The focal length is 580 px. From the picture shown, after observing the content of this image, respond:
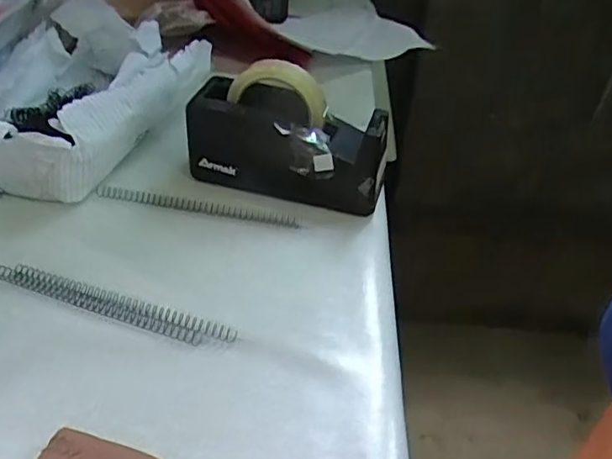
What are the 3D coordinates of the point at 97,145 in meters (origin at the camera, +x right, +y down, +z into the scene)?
(-0.210, -0.084, 0.575)

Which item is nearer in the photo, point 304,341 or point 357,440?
point 357,440

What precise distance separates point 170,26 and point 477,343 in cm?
117.9

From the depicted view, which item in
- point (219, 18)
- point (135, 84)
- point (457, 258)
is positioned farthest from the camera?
point (457, 258)

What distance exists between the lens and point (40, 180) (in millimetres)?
568

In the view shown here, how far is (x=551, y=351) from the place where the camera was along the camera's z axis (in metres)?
1.620

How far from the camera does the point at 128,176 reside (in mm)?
665

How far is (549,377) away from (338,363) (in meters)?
1.275

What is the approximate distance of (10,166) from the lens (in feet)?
1.825

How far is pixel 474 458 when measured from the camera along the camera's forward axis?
1.334 metres

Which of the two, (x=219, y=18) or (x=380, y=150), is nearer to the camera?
(x=380, y=150)

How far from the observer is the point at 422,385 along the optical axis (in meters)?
1.462

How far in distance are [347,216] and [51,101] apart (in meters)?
0.414

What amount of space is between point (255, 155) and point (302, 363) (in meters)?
0.228

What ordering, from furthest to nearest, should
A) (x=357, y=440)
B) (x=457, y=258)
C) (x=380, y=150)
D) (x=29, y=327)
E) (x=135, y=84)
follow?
(x=457, y=258), (x=135, y=84), (x=380, y=150), (x=29, y=327), (x=357, y=440)

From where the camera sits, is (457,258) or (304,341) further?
(457,258)

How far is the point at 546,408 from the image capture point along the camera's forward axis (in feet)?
4.788

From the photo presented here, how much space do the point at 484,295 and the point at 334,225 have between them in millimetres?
1155

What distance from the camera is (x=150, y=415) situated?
413 millimetres

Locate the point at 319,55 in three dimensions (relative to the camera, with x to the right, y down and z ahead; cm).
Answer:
(1.7, -23.6, 78.3)

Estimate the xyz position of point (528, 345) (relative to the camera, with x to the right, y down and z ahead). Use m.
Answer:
(0.617, 0.323, 1.629)

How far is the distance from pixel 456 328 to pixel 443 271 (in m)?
0.211

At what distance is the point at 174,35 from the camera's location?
841 mm
